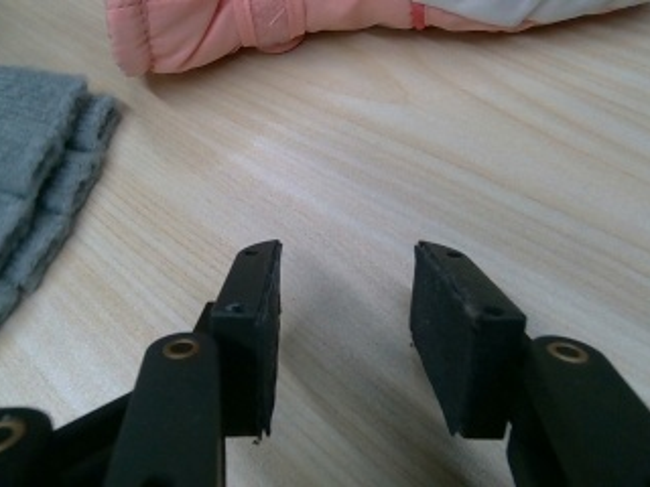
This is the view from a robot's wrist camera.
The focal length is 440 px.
If you measured straight from the spot at (575, 183) to the spot at (94, 169) with a ruler, what would you get?
14.7 centimeters or so.
If you measured straight from the spot at (47, 232) to the spot at (439, 29) with a ruler, what would you get?
14.8 centimeters or so.
If you measured straight from the spot at (202, 33) to the spot at (573, 37) with a ruler, what would you get?
12.4 centimeters or so.
Quick one: depth of the spot at (47, 232)?
It's roughly 12.9 centimeters from the lens.
Give me the range from the camera to the spot at (575, 183).
It's 12.9 centimeters away.
Is the spot at (202, 33) more distant from the camera than 8 centimeters?
Yes.
What's the camera depth reading for the spot at (94, 169)?
It's 14.1 centimeters away.
